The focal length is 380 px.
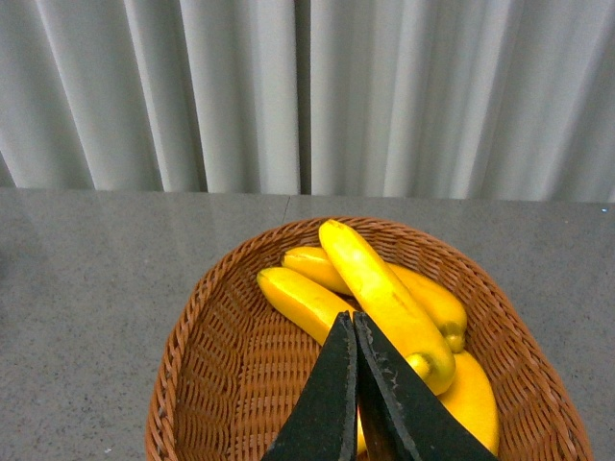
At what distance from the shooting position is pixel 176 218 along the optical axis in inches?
21.84

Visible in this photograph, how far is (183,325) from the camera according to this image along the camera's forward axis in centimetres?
28.5

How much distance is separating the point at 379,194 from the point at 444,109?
0.163 metres

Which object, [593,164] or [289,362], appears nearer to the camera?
[289,362]

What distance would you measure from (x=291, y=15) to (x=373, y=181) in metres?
0.274

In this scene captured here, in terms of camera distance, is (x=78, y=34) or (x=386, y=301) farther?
(x=78, y=34)

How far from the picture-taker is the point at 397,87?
0.540 m

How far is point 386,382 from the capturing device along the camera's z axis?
0.071m

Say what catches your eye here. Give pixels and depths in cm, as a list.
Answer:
- bananas (385, 297): 29.2 cm

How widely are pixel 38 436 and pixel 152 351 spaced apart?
0.096 meters

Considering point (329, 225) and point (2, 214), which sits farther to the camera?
point (2, 214)

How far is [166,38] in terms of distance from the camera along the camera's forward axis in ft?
1.768

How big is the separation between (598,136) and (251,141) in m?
0.527

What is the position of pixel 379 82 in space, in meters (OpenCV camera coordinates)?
(0.103, -0.222, 0.553)

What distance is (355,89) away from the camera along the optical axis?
1.842 feet

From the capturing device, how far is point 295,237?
1.308 feet

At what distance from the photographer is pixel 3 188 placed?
655mm

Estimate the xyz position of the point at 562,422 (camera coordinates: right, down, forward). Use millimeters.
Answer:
(142, 104, 211)
